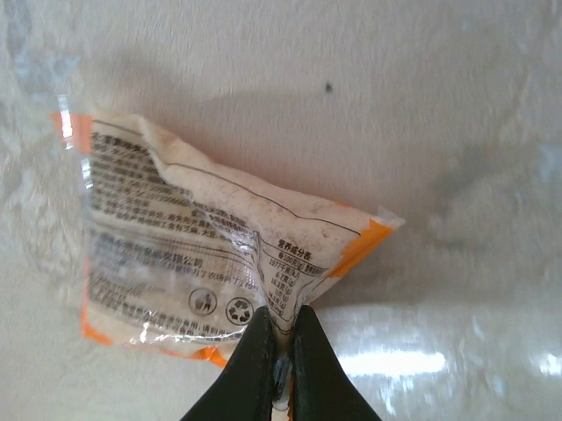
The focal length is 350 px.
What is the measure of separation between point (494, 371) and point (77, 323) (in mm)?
155

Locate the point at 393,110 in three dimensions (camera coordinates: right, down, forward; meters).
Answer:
(0.027, -0.023, 0.081)

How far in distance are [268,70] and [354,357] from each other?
85 mm

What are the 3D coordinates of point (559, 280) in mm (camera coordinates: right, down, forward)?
(64, 16, 78)

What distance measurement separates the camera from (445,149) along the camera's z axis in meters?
0.08

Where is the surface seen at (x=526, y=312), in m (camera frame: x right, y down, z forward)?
(0.059, 0.025, 0.082)

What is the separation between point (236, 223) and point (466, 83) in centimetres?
6.2

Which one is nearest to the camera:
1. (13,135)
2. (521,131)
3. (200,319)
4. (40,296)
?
(521,131)

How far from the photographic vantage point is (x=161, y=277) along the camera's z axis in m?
0.10

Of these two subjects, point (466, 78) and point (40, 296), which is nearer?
point (466, 78)

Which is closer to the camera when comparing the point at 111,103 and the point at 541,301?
the point at 541,301

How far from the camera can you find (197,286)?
98 millimetres

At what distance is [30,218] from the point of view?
0.14 m

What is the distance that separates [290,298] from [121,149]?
0.203ft

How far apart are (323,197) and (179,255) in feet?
0.14

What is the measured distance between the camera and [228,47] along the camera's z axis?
92 millimetres

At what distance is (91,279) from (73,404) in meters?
0.10

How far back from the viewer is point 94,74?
0.11 metres

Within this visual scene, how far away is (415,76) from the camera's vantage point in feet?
0.26

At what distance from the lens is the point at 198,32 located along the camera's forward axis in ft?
0.31

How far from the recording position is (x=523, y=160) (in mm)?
74

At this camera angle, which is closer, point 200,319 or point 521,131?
point 521,131

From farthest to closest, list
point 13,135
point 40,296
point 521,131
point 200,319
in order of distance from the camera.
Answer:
1. point 40,296
2. point 13,135
3. point 200,319
4. point 521,131
